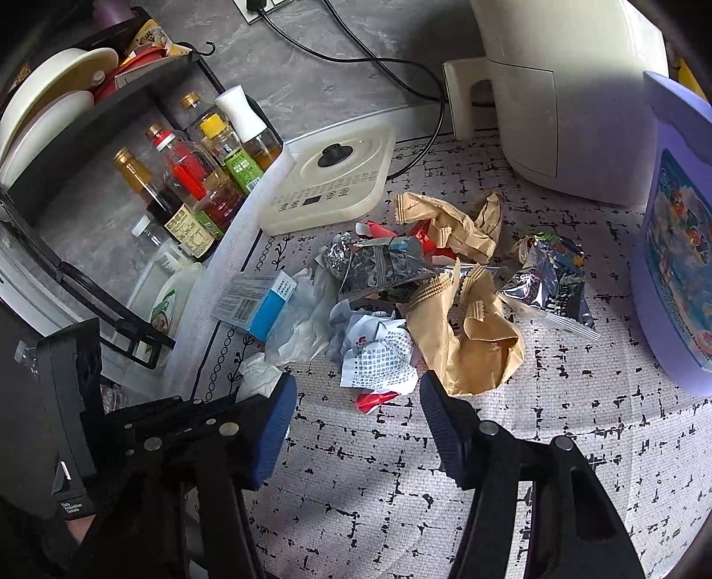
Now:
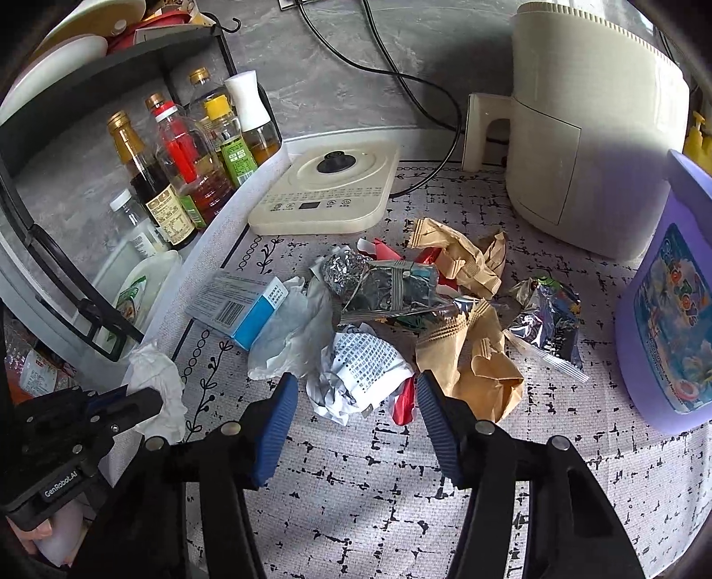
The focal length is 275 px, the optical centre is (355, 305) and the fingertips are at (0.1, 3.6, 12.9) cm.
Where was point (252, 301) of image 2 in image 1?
[262, 296]
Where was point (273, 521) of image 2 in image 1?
[291, 497]
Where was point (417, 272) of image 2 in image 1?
[396, 246]
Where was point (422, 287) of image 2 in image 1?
[402, 259]
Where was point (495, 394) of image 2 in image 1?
[493, 357]
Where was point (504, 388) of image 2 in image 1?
[502, 350]
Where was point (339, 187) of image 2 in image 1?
[338, 178]
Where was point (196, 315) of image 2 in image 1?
[220, 316]
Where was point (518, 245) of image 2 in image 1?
[519, 204]
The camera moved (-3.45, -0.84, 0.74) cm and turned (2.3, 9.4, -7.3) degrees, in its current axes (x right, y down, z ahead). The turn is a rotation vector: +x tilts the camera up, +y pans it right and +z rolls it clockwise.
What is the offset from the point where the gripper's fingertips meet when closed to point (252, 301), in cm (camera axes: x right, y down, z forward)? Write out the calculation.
In image 1: (262, 296)
Lens distortion: small
Corrected for the turn = (262, 296) rotated by (-2.3, -9.4, 7.3) degrees = (210, 291)
Shift in x = 210 − 252 = -42 px
Pixels from centre = 210 − 355 = -145 px
Depth = (focal length × move right − pixels from centre × move ahead) / shift = (275 × (-3.45) − (-145) × 0.74) / (-42) = (-948.75 − (-107.3)) / (-42) = -841.45 / (-42) = 20.0 cm
Right of the camera ≈ -8.0 cm
Down from the camera ≈ -0.3 cm
From the fingertips = (right, down, depth) − fingertips = (-8.0, -0.3, 20.0) − (0.1, 3.6, 12.9) = (-8.1, -3.9, 7.1) cm
Is that point where the fingertips would close? no
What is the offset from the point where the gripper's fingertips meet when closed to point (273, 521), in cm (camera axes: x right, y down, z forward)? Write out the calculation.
In image 1: (291, 497)
Lens distortion: large, but it has little effect on this depth
Corrected for the turn = (291, 497) rotated by (-2.3, -9.4, 7.3) degrees = (211, 513)
Shift in x = 211 − 273 = -62 px
Pixels from centre = 211 − 355 = -144 px
Depth = (focal length × move right − pixels from centre × move ahead) / shift = (275 × (-3.45) − (-144) × 0.74) / (-62) = (-948.75 − (-106.56)) / (-62) = -842.19 / (-62) = 13.6 cm
Right of the camera ≈ -5.6 cm
Down from the camera ≈ 14.6 cm
From the fingertips = (right, down, depth) − fingertips = (-5.6, 14.6, 13.6) − (0.1, 3.6, 12.9) = (-5.7, 11.0, 0.7) cm
Is that point where the fingertips would close? no
